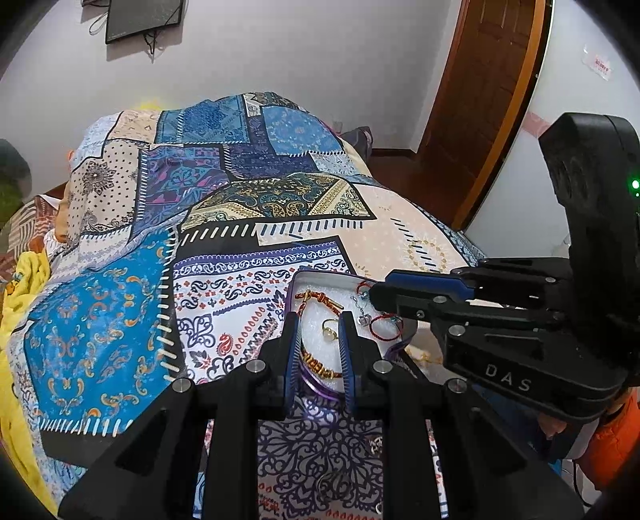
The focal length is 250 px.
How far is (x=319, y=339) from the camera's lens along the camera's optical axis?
0.156 meters

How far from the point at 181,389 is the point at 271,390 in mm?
30

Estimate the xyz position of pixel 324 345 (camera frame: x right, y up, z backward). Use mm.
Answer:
(3, -57, -154)

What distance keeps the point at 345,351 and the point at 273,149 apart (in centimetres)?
57.8

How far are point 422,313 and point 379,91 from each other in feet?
6.091

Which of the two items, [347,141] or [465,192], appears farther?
[465,192]

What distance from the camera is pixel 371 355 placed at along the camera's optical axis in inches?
3.43

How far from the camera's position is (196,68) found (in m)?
0.858

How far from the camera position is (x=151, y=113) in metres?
0.485

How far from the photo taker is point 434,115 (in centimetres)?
165.2

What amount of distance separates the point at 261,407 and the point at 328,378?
7.6cm

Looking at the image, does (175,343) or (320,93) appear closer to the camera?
(175,343)

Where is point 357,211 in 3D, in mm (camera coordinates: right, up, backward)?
(47, 60, -313)

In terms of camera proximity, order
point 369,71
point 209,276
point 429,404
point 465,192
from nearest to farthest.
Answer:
point 429,404 → point 209,276 → point 369,71 → point 465,192

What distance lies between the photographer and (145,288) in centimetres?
18.7

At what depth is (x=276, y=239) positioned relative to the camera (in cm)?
24.1

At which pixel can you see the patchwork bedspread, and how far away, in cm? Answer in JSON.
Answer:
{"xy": [120, 320], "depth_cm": 15.6}

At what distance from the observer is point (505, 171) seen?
2.756ft
